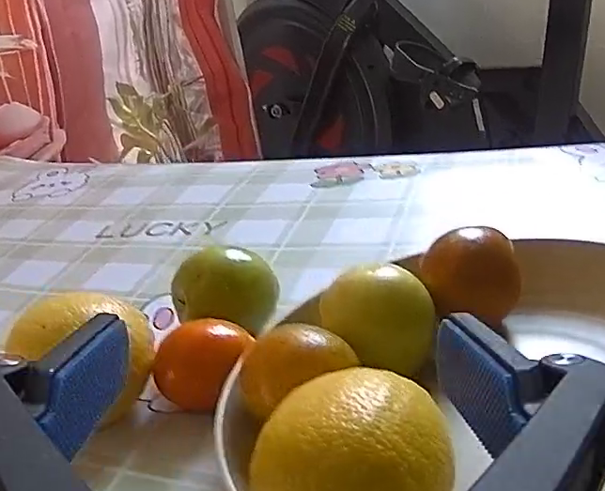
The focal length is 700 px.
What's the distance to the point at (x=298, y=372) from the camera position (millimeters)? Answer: About 225 mm.
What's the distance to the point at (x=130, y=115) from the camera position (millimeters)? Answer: About 1018 mm.
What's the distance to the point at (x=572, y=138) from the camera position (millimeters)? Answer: About 1022 mm.
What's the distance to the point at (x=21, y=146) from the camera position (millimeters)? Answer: About 782 mm.
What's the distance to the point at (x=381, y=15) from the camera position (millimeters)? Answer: About 1133 mm.
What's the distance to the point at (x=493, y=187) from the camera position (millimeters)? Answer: About 419 mm.
